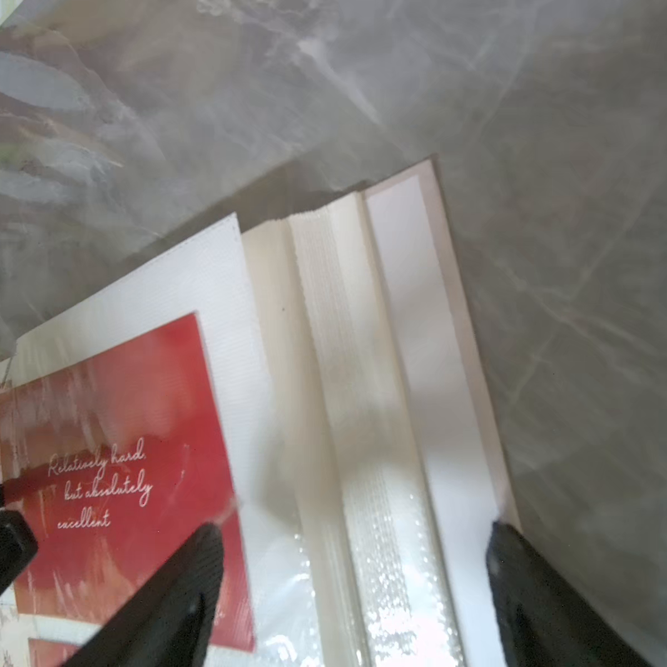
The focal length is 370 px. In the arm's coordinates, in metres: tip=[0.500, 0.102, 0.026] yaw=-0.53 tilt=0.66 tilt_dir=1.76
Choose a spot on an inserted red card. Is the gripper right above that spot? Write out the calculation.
Inserted red card: at (113, 450)
Going straight down, the gripper lands at: (378, 522)
Gap right in the image ≈ -0.103 m
Gap up in the image ≈ 0.009 m
Image right, in the arm's axes = (cos(yaw), sin(yaw)) = (cos(-0.53), sin(-0.53)) = (0.863, -0.506)
Image up, in the arm's axes = (-sin(yaw), cos(yaw)) = (0.506, 0.863)
Move = gap right × image right + gap up × image up = -0.103 × (0.863, -0.506) + 0.009 × (0.506, 0.863) = (-0.084, 0.060) m
New position = tip + move = (0.500, 0.102) + (-0.084, 0.060) = (0.416, 0.162) m
Distance to move = √((-0.084)² + 0.060²) = 0.103 m
Lined up (within 0.02 m)? 0.103 ≥ 0.02, so no
